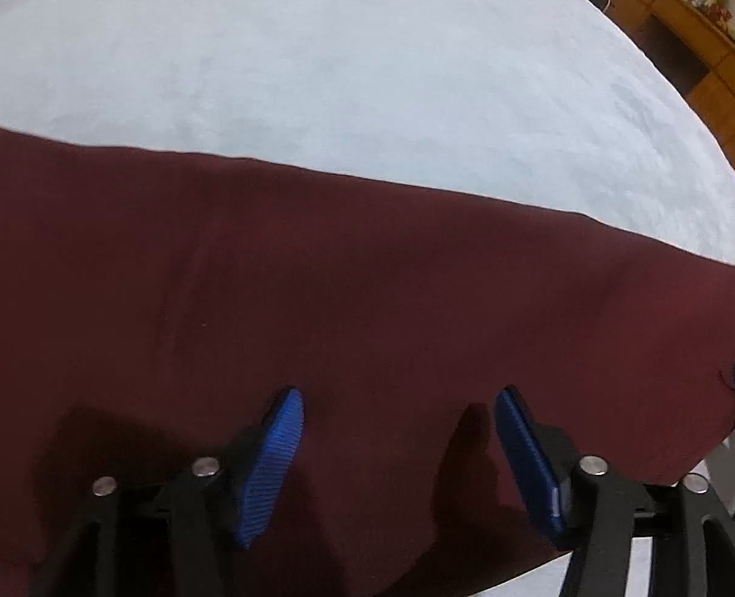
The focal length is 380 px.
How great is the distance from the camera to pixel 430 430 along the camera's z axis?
122 millimetres

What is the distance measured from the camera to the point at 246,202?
0.471 feet

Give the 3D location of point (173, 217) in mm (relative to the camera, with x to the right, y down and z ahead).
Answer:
(-79, -32, 135)

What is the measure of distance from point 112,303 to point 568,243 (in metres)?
0.209

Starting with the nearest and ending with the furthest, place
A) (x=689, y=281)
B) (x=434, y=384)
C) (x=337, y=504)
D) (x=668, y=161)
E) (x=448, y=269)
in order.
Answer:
(x=337, y=504) → (x=434, y=384) → (x=448, y=269) → (x=689, y=281) → (x=668, y=161)

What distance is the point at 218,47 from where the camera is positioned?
0.648ft

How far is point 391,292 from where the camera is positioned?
0.139 meters

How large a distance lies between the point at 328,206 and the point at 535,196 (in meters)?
0.126

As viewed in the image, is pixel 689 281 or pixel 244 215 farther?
pixel 689 281

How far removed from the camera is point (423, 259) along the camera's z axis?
148mm

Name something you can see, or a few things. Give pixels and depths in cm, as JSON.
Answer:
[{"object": "pale blue bed sheet", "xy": [339, 50], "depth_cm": 22.2}]

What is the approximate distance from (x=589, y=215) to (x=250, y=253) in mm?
201

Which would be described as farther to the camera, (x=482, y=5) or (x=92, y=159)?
(x=482, y=5)

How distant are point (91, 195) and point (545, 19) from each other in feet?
1.943

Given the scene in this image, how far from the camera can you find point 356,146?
0.602ft

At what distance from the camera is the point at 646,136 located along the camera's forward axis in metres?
0.297

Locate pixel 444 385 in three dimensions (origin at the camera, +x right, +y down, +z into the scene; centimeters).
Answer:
(2.7, 3.1, 12.9)

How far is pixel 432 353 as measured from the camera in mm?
133
